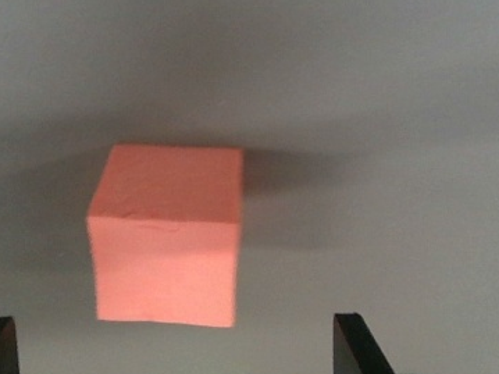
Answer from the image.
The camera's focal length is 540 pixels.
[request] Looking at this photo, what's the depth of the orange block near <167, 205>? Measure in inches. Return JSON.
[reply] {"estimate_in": 8.9}
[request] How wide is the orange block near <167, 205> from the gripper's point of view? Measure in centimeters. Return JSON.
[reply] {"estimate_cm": 6.2}
